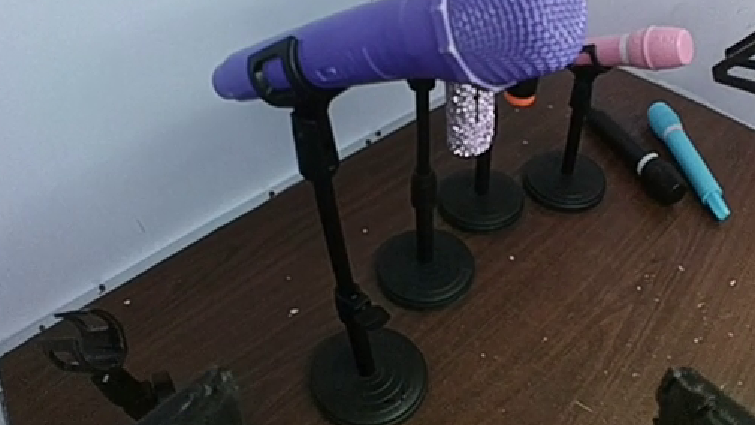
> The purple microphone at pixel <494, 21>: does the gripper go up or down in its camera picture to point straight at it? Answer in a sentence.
To aim directly at the purple microphone at pixel <494, 21>, the end effector must shift, in its own camera frame, up.
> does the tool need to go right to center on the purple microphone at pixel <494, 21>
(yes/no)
yes
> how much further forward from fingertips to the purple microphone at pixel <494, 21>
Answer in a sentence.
Only counting the approach direction, the purple microphone at pixel <494, 21> is forward of the fingertip plane by 0.082m.
